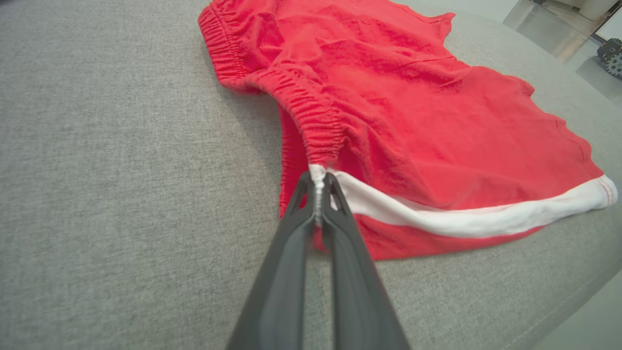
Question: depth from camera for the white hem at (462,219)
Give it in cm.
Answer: about 13.8 centimetres

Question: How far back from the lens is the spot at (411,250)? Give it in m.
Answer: about 0.130 metres

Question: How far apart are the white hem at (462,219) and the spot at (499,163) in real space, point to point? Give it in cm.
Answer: about 7.8 centimetres

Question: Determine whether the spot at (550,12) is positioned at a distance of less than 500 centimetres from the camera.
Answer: yes

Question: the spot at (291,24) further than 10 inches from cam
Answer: no

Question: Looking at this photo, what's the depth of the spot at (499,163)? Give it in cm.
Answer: about 18.0 centimetres

